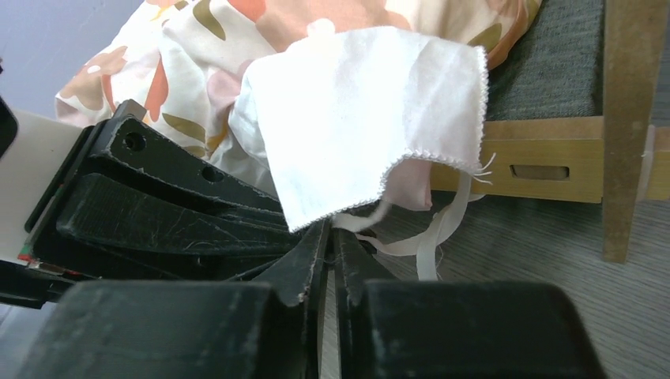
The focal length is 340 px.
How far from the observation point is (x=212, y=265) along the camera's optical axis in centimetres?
16.3

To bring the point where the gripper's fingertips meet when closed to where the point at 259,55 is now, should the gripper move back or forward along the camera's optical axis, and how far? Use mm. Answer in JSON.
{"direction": "forward", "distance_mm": 22}

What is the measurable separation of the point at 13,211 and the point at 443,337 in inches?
6.12

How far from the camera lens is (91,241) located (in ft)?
0.401

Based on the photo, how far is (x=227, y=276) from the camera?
0.163 meters

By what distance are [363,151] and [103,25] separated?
0.699 meters

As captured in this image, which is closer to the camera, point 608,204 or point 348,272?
point 348,272

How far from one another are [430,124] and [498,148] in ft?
0.206

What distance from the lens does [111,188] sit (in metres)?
0.127

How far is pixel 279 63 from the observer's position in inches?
4.58

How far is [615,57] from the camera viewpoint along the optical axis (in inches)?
2.91

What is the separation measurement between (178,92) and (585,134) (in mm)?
210

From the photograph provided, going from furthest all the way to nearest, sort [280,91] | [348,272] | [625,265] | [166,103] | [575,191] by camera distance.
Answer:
1. [166,103]
2. [625,265]
3. [575,191]
4. [280,91]
5. [348,272]

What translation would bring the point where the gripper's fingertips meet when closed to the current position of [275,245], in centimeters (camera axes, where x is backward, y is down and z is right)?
(0.0, 0.7, -2.4)

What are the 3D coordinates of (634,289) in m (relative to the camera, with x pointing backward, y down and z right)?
(-0.166, 0.049, 0.146)

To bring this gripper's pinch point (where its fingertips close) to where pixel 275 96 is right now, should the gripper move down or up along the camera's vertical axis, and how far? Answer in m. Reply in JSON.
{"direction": "up", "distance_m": 0.049}

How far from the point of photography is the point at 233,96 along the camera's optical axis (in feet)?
0.607

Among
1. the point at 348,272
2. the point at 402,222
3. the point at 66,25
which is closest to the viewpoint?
the point at 348,272

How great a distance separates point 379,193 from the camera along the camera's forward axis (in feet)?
0.306

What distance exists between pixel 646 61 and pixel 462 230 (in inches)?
6.54

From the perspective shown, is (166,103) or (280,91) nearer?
(280,91)

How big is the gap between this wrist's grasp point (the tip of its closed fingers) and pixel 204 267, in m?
0.063

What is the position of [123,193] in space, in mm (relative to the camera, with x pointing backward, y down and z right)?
(-129, 1, -81)

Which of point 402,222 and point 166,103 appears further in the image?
point 402,222

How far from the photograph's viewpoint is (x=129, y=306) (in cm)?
3.3

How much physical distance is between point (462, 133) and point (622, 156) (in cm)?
5.2

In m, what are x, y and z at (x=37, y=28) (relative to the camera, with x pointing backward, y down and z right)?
(-0.538, -0.258, -0.475)
